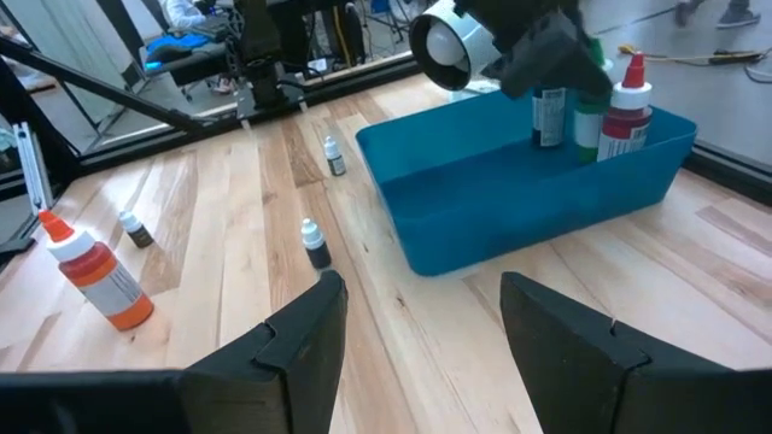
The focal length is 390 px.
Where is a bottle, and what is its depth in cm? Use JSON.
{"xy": [92, 269], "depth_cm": 30.5}
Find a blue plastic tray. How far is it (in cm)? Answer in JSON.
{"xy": [456, 139], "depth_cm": 45.1}
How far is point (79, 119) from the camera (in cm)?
353.2
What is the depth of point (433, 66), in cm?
54.6
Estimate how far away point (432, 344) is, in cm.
27.4
